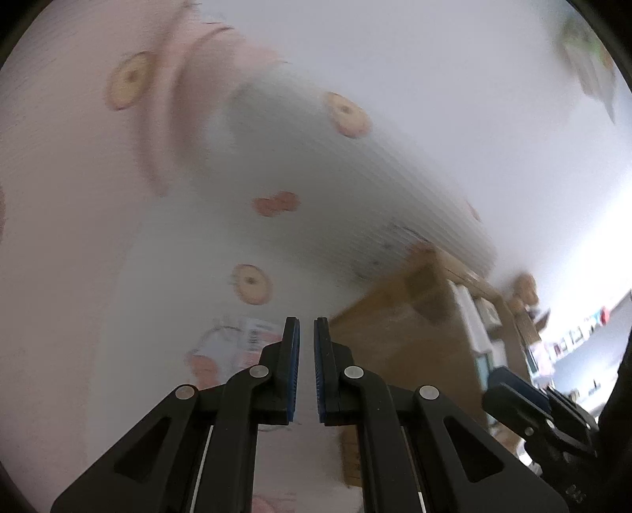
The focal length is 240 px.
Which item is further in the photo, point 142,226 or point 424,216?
point 424,216

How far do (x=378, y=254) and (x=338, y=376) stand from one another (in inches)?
12.79

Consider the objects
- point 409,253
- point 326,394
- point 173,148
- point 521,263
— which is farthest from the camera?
point 521,263

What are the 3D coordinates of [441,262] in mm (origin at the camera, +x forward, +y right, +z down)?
(248, 147, 0)

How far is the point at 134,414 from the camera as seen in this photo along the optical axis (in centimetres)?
15.8

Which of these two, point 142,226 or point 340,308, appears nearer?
point 142,226

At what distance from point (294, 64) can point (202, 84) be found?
0.362 ft

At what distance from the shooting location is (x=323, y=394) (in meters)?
0.074

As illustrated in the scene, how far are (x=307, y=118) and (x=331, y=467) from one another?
42.5 cm

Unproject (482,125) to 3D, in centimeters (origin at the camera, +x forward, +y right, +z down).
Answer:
(32.5, 32.6, -26.4)

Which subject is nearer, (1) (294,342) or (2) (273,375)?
(2) (273,375)

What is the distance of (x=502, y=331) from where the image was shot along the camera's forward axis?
0.355 meters

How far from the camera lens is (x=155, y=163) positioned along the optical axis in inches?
9.37

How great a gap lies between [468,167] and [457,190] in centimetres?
11.8

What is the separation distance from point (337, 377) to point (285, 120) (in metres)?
0.255

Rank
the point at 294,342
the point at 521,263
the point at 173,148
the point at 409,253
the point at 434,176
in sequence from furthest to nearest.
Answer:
the point at 521,263
the point at 409,253
the point at 434,176
the point at 173,148
the point at 294,342

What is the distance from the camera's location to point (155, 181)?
0.843 ft

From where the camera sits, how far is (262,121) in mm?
234

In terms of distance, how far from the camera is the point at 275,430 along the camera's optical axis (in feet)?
0.757

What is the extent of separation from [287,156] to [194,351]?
0.827ft

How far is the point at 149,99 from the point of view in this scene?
179 millimetres

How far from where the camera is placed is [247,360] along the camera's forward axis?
26.8cm

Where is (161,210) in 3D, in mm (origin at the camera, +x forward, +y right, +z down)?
(283, -208, -72)
